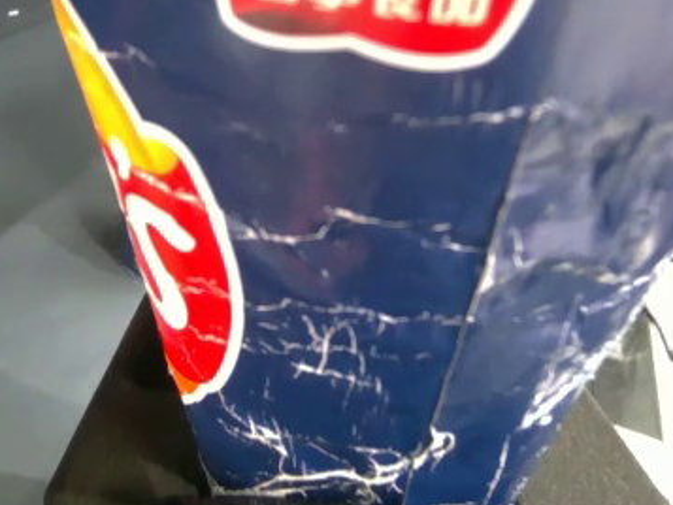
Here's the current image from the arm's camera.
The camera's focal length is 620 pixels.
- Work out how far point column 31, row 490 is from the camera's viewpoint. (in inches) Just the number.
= 10.0
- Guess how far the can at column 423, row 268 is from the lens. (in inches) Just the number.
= 2.0
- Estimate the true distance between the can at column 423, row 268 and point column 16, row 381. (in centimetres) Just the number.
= 29.2
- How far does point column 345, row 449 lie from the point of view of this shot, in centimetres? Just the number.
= 6.4
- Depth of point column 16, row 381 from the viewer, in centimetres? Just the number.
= 28.6
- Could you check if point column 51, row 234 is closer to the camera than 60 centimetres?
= Yes.
